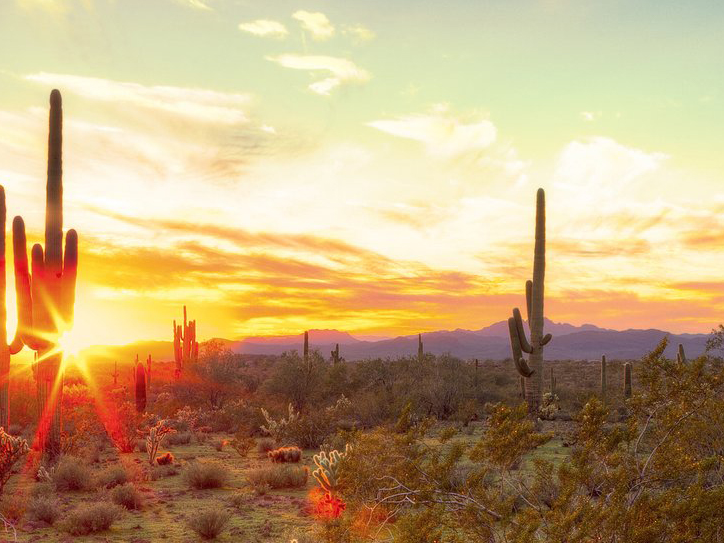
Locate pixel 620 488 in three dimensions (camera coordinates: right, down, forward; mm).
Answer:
(1885, 1668, 7063)

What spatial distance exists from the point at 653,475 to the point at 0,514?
1110cm

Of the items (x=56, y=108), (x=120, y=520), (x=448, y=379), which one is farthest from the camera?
(x=448, y=379)

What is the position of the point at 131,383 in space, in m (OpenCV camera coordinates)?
(-12.21, 5.93, 44.92)

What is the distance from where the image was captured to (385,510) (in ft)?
24.3

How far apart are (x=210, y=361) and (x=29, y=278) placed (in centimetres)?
2602

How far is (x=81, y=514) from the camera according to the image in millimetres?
13952

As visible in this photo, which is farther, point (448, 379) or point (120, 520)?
point (448, 379)

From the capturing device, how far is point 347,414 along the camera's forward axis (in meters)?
30.1

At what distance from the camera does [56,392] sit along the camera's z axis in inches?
785

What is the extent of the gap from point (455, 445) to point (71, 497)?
1204cm

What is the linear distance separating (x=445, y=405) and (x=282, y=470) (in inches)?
726

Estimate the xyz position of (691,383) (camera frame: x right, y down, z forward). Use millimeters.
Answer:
(2488, 915, 7503)

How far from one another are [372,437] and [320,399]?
28.6m

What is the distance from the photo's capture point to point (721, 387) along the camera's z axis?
776 centimetres

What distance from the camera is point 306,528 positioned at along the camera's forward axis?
47.4 ft

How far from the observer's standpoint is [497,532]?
7.26 m

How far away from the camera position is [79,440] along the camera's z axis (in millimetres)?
23384

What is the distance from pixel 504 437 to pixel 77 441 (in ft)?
60.1

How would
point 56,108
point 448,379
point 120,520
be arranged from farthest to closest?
point 448,379, point 56,108, point 120,520

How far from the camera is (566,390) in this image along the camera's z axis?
4810 centimetres

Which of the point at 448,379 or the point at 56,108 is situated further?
the point at 448,379
